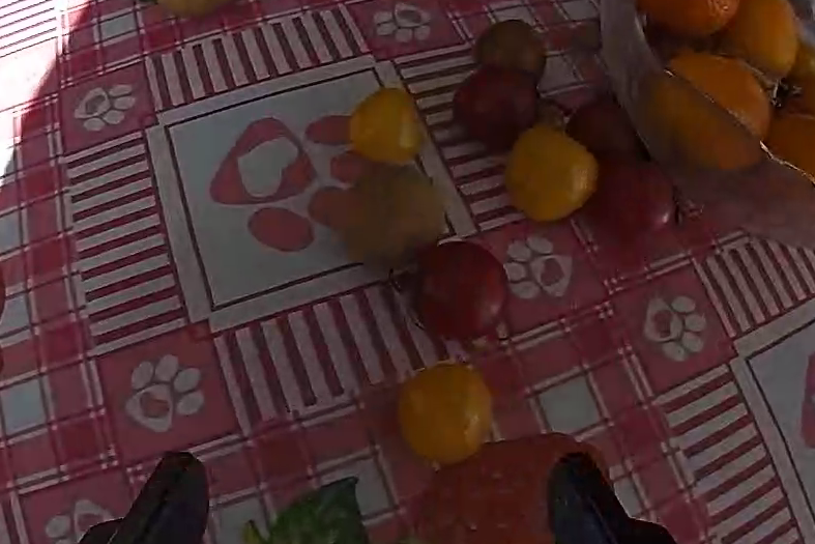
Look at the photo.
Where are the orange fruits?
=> They are in a container at the upper right of the table.
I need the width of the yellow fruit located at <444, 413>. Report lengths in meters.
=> approximately 0.020 m
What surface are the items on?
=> A red and white patterned tablecloth
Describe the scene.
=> Yellow, dark red and brownish round fruits or vegetables are scattered on a patterned tablecloth, with a container of orange ones at the upper right. Two dark gripper fingers show at the bottom edge, near something green and leafy and a reddish object. Most of the scene is in shadow, with bright light at the upper left.
